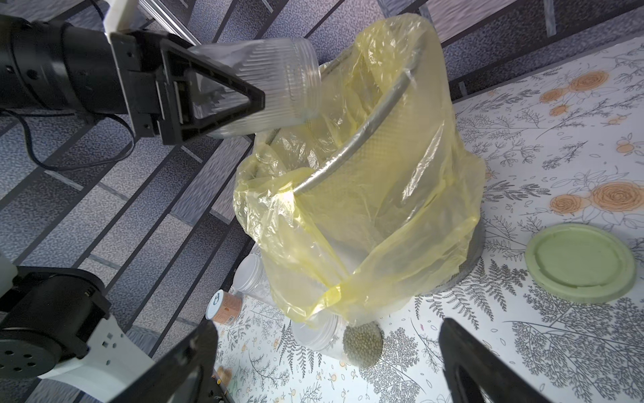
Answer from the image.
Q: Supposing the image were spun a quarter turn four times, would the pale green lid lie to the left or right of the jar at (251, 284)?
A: right
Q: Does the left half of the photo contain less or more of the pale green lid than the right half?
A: less
